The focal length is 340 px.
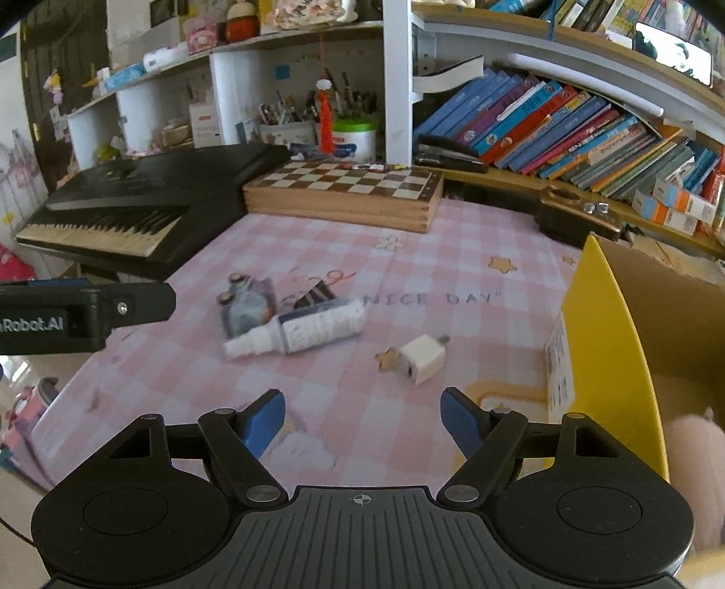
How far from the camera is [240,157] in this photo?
56.7 centimetres

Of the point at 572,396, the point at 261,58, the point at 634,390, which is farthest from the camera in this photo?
the point at 261,58

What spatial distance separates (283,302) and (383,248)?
0.143 m

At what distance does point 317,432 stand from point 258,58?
869mm

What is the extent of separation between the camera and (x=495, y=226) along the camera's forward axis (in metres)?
0.456

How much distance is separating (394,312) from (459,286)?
0.269ft

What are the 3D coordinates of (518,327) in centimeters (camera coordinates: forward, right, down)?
(29.8, 14.6, 1.3)

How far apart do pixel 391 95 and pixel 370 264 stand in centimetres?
29.6

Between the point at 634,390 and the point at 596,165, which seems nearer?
the point at 634,390

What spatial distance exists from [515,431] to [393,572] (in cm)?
5.4

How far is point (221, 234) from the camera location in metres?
0.452

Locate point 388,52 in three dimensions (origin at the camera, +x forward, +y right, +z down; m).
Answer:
(0.400, 0.036, -0.396)

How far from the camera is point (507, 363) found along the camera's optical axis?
26.7 centimetres

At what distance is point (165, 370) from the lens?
0.264 meters

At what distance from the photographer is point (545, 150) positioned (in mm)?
491

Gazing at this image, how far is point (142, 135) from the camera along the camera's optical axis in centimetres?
75.4

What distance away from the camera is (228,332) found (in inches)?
10.92

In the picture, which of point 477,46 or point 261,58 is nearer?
point 477,46

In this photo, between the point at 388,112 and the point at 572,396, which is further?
the point at 388,112

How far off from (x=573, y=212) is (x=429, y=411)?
1.170ft

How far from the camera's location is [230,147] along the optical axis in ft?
2.015

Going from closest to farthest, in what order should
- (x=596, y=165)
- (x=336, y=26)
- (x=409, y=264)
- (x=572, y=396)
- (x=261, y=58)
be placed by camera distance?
(x=572, y=396), (x=409, y=264), (x=336, y=26), (x=596, y=165), (x=261, y=58)

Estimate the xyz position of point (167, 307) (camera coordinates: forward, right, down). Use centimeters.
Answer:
(14.1, -9.3, -0.3)
